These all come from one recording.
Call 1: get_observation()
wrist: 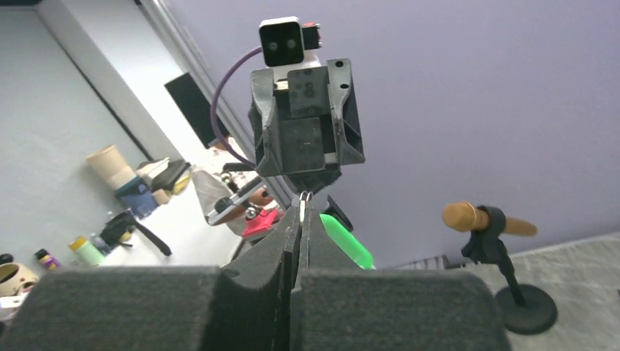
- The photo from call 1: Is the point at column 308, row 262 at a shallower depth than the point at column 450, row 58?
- Yep.
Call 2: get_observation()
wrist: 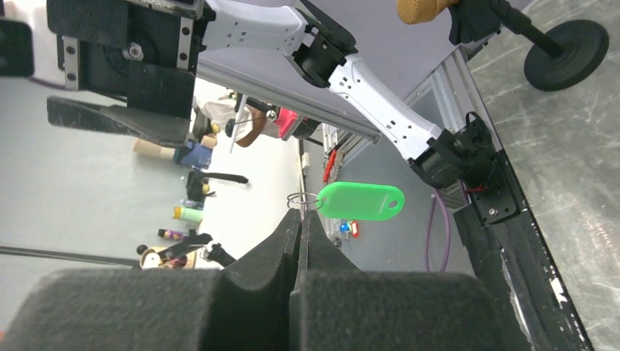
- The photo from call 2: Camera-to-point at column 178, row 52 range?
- 25.8 centimeters.
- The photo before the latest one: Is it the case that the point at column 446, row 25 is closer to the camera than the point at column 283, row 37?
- Nope.
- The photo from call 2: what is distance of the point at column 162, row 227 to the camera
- 254.2 centimeters.
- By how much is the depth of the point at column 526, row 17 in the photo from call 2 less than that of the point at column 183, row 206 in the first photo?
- 248.6 centimeters.
